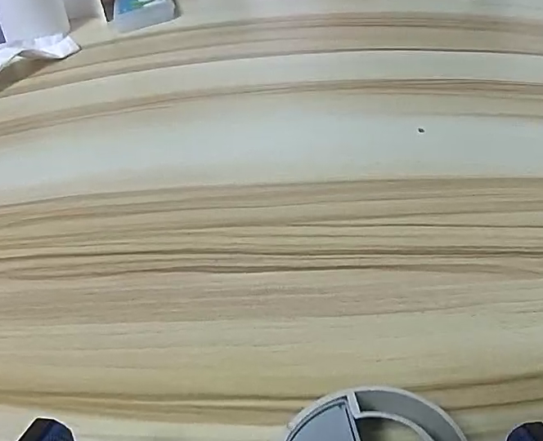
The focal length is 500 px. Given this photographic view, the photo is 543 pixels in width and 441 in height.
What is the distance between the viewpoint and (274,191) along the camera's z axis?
20.6cm

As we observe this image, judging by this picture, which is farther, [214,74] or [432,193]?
[214,74]

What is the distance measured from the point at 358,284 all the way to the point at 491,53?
0.215 m

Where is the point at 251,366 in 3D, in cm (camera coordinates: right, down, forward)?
(-0.6, 4.3, 14.6)

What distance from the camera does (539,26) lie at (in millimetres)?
330

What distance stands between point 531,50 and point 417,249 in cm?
21.5

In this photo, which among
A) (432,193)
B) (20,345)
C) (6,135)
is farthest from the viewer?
(6,135)

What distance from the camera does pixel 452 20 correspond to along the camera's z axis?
340 millimetres

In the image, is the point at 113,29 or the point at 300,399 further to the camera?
the point at 113,29

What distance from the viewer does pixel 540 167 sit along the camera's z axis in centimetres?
20.1

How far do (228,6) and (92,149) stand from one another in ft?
0.720

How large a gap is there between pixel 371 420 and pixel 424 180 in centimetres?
11.8

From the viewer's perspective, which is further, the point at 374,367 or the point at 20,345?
the point at 20,345

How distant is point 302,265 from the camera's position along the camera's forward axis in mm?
174

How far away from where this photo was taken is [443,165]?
0.207 meters

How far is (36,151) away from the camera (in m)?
0.267

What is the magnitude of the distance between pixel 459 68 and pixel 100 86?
22.7 centimetres

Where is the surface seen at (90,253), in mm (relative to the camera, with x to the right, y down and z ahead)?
(-73, 12, 194)

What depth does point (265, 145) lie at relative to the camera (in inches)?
9.18

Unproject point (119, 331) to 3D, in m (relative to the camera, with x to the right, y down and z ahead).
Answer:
(-0.051, 0.037, 0.161)

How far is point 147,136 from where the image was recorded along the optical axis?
25.6cm

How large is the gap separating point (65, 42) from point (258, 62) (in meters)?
0.187

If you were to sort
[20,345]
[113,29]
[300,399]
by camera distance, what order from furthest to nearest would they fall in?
[113,29] → [20,345] → [300,399]
